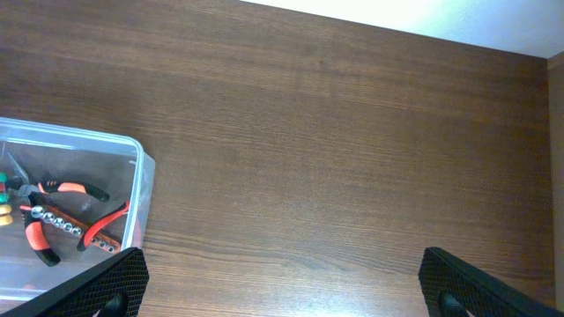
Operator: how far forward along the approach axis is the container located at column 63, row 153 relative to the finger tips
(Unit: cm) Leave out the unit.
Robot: 30
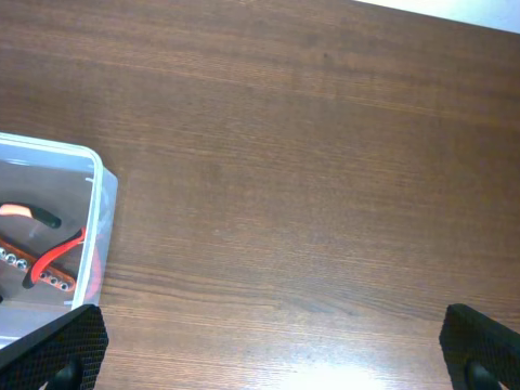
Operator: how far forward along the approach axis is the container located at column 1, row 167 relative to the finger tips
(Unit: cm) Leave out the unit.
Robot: 31
